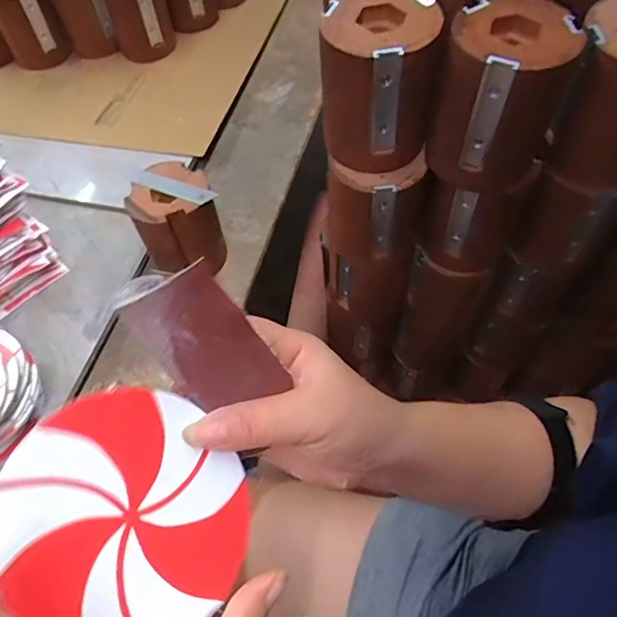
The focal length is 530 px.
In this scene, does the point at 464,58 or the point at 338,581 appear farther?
the point at 338,581

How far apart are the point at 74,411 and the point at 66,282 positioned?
375 millimetres

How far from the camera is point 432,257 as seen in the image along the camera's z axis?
0.477 m

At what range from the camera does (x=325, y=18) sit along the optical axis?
0.346 m

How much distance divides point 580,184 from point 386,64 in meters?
0.169

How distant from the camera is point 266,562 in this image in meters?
0.477

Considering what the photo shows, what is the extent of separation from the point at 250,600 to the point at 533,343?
1.564ft

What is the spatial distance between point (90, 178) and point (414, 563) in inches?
20.63

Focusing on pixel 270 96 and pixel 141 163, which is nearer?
pixel 141 163

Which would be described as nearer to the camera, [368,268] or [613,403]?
[613,403]

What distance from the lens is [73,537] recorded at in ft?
0.664

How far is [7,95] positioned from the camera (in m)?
0.724

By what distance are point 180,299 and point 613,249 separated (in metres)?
0.383

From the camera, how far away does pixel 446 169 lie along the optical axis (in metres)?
0.382

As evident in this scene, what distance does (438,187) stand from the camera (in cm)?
41.4

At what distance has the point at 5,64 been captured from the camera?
29.09 inches

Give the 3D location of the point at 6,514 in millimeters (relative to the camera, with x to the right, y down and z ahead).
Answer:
(-109, 74, 192)

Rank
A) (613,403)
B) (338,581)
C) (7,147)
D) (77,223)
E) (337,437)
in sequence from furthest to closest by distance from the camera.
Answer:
(7,147) > (77,223) > (338,581) > (613,403) > (337,437)

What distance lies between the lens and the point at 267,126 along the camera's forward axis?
684 mm

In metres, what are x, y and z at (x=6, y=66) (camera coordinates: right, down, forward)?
(-0.426, -0.341, 0.743)

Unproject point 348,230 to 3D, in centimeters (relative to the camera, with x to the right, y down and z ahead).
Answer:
(3.5, -6.7, 45.3)

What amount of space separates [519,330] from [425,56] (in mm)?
322

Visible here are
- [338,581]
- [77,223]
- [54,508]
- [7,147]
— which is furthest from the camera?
[7,147]
